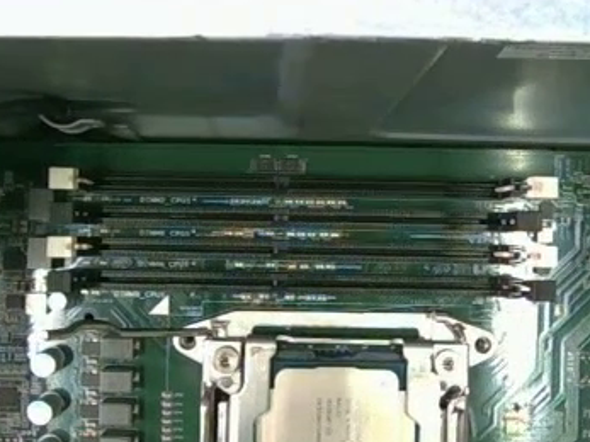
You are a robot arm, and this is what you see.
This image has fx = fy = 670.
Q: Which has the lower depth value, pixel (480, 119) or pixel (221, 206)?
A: In the depth comparison of pixel (480, 119) and pixel (221, 206), the closer one is pixel (480, 119).
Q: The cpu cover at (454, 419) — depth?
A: The cpu cover at (454, 419) is at a depth of 0.209 m.
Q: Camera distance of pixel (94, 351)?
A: Pixel (94, 351) has a depth from the camera of 0.212 m.
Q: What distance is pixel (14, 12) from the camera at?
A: Measured from the camera, pixel (14, 12) is 0.068 m away.
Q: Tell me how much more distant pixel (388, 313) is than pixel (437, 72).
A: With pixel (437, 72) set to zero depth, pixel (388, 313) sits at 0.084 m.
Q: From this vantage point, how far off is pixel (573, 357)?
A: The range from the camera to pixel (573, 357) is 0.217 m.
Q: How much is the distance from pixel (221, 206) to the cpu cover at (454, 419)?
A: The distance of pixel (221, 206) from the cpu cover at (454, 419) is about 0.099 m.
